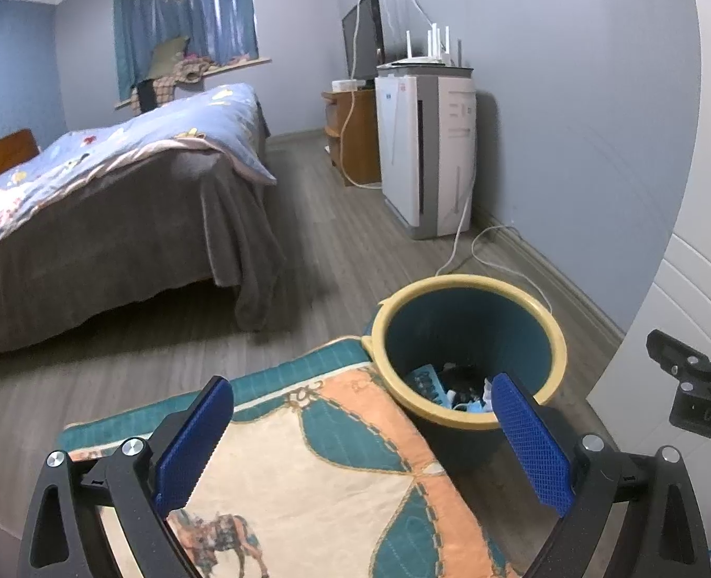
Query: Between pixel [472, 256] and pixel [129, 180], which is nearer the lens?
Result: Pixel [129, 180].
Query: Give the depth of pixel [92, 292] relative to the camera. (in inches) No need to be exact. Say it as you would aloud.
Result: Twenty-eight inches.
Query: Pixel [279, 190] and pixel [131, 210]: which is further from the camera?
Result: Pixel [279, 190].
